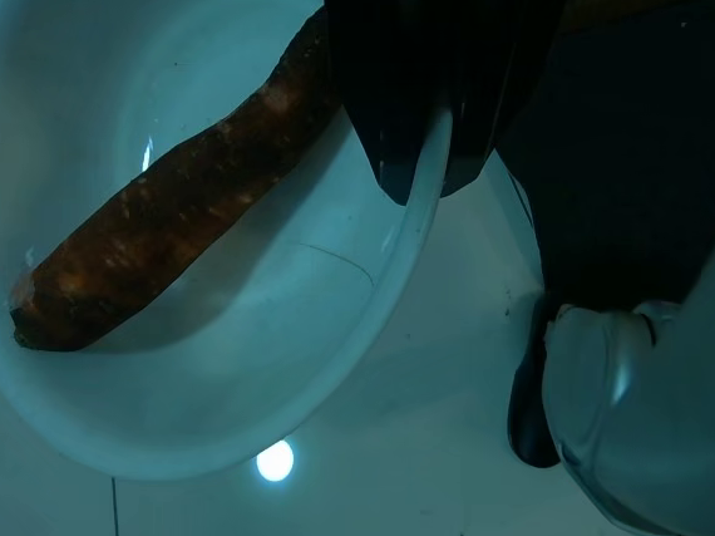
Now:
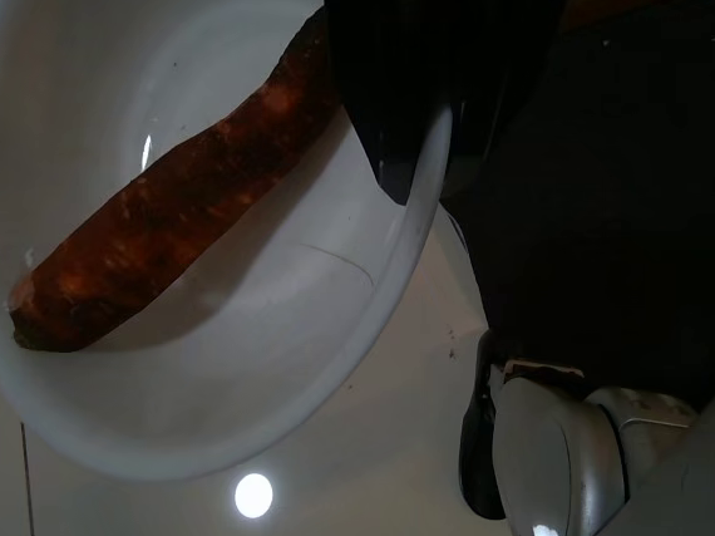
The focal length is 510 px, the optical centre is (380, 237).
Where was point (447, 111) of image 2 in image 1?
on the gripper
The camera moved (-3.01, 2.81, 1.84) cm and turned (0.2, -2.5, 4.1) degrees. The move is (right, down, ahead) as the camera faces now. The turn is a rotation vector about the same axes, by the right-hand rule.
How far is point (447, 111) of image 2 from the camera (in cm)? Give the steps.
In image 1: it moves with the camera, so can't triangulate
Depth ~ 7.4 cm
